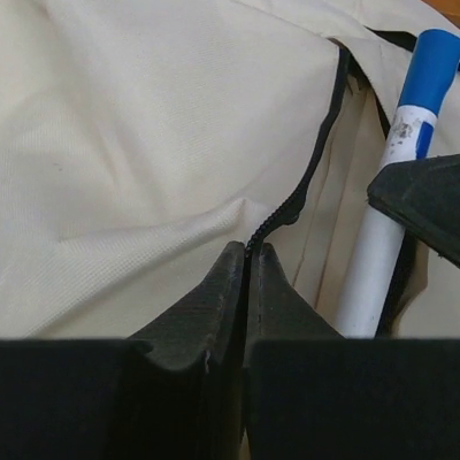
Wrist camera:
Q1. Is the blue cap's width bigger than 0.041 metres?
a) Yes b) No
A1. b

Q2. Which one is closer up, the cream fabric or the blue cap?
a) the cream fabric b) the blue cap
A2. b

